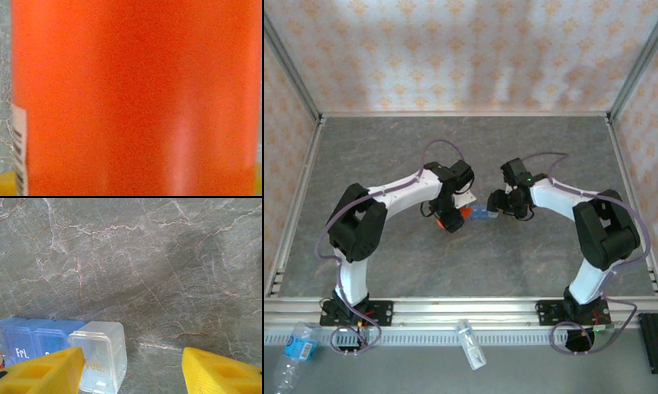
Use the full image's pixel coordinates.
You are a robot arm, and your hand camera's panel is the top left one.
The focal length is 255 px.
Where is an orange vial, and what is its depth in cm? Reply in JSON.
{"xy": [136, 81], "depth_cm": 4.9}
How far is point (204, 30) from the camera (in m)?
0.050
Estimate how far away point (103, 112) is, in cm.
4.9
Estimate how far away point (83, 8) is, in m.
0.049
